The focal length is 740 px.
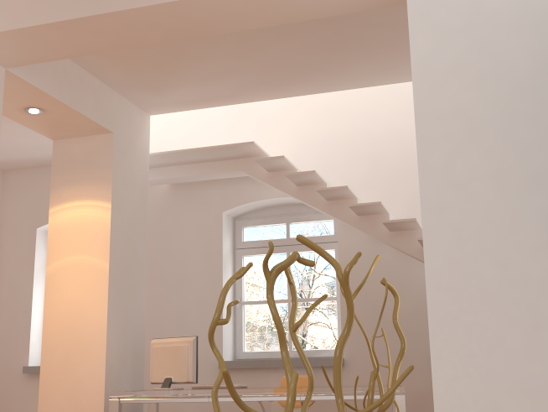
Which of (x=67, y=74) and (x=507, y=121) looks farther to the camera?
(x=67, y=74)

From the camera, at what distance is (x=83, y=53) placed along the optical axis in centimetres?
504

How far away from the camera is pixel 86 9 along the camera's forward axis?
4.54 meters

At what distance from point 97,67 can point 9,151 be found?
9.17ft

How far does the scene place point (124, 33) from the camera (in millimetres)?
4759

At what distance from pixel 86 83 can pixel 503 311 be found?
18.6ft

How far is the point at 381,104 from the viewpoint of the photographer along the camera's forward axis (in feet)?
26.3

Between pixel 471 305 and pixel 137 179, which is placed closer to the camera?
pixel 471 305

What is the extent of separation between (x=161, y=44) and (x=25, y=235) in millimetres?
4163

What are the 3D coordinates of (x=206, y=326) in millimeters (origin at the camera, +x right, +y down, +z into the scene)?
(-731, 1308, 8097)

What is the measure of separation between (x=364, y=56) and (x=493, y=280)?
205 inches

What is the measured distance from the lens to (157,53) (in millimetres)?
6006

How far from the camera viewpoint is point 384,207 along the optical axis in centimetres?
680

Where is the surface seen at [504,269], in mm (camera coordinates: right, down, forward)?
(351, 97, 1132)

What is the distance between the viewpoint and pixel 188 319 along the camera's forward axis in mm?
8181

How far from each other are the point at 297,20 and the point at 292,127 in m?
3.66

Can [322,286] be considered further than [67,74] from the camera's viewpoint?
Yes

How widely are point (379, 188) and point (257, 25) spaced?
350 cm

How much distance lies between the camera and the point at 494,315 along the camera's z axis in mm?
1123

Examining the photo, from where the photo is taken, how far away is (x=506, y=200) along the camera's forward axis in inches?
45.3

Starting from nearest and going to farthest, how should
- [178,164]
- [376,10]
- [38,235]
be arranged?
[376,10] < [178,164] < [38,235]

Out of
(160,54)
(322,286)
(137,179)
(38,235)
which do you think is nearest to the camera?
(160,54)

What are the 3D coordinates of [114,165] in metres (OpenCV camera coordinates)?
(-1.43, -0.36, 6.66)
